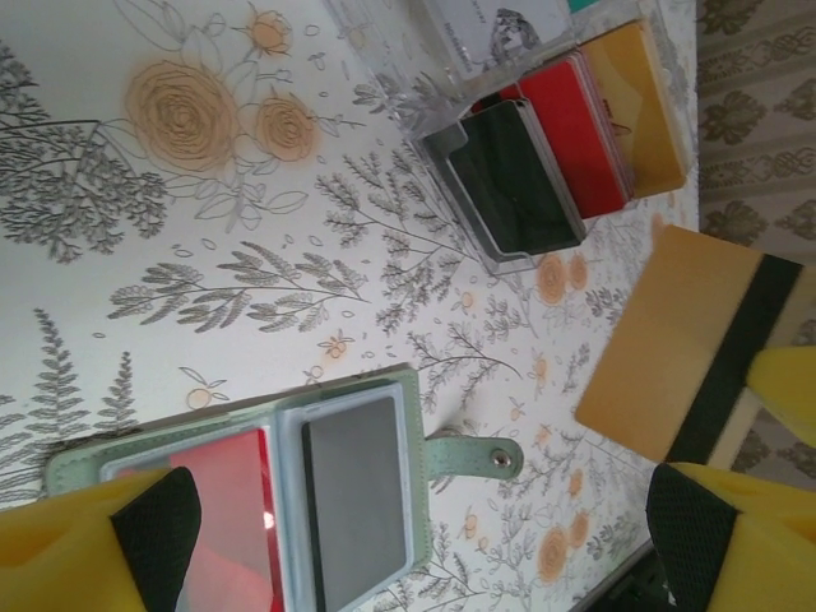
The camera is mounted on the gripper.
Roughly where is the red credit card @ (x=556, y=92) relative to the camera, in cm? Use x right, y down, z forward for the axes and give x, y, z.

(6.8, -10.2, 23.5)

